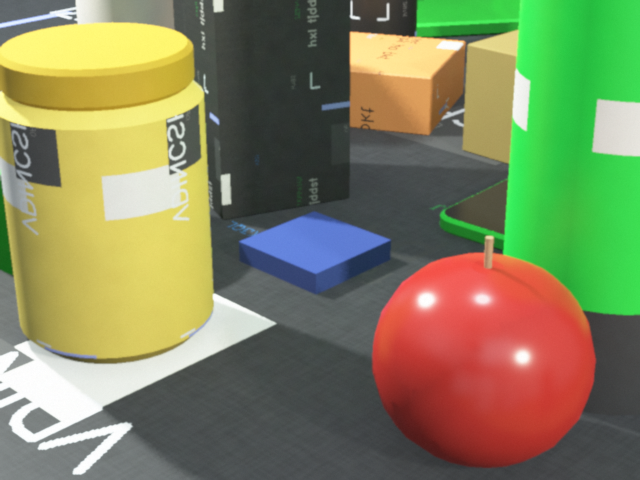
Which is the far one, the jar located at (106, 190) or the tile located at (315, 252)?
A: the tile
B: the jar
A
Distance of the surface at (458, 3) from the lens?
A: 95.1 centimetres
B: 55.9 centimetres
C: 161.7 centimetres
A
How far back from the lens is the surface at (367, 127)?
A: 68.9 centimetres
B: 19.1 centimetres
C: 10.1 centimetres
D: 36.3 centimetres
A
please estimate depth for the surface at (1, 213)
A: 179.5 centimetres
B: 49.7 centimetres
C: 94.5 centimetres
D: 341.2 centimetres
B
Between the surface at (507, 71) and the jar located at (106, 190), what's the distance?
A: 28.6 centimetres
B: 42.6 centimetres
A
